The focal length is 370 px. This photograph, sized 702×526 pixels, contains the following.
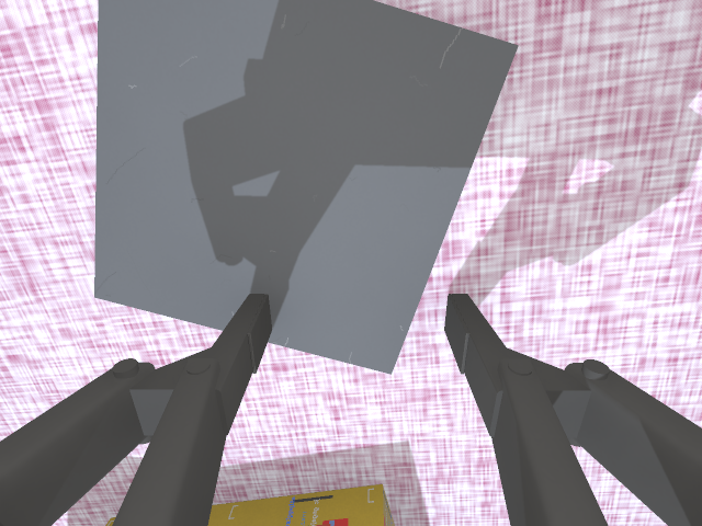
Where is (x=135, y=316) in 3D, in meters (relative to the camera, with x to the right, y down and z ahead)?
(-0.070, 0.017, 0.121)

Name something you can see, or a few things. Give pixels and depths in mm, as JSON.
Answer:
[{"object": "tile", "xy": [284, 161], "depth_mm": 97}]

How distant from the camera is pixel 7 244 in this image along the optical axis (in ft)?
0.373

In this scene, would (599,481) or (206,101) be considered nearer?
(206,101)

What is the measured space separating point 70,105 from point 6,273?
0.197ft

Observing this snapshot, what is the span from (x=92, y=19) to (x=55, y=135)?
0.032 m

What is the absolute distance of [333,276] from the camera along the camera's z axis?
10.8 cm

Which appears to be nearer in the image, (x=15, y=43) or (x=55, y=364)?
(x=15, y=43)

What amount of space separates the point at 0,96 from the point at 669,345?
0.203m

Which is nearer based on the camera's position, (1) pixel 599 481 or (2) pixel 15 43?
(2) pixel 15 43

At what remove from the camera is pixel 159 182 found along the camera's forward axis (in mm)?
101

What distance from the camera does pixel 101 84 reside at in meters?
0.093

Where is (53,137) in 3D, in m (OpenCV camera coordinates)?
(-0.081, -0.034, 0.101)

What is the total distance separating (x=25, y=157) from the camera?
10.4 cm

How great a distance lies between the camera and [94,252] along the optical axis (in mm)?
113

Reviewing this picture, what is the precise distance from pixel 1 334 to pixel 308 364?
10.4cm

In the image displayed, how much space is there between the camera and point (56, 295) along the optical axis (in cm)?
11.9

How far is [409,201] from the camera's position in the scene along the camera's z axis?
0.099 metres
